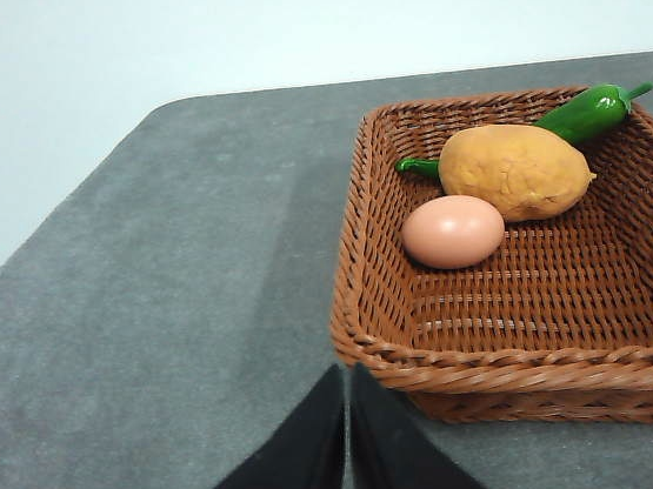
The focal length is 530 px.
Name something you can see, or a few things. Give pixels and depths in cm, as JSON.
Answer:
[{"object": "brown woven wicker basket", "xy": [515, 357], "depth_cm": 18.9}]

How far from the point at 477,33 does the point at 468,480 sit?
679 mm

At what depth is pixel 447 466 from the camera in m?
0.079

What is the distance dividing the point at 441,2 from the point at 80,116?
498 millimetres

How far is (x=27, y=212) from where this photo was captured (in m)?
0.814

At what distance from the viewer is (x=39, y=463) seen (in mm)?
256

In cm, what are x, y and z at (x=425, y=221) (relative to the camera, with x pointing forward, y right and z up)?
(30.4, 5.7, 1.3)

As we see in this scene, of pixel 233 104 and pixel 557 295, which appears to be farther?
pixel 233 104

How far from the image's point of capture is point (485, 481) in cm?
21.8

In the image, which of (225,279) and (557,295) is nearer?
(557,295)

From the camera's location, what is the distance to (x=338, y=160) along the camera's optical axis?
503 millimetres

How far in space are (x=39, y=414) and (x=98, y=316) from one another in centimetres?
7.7

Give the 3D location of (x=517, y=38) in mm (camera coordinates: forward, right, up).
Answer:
(663, 238, 258)

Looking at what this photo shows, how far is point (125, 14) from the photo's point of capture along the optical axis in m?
0.680

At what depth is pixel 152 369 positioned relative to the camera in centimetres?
29.9

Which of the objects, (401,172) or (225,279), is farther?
(401,172)

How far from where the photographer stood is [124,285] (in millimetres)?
373
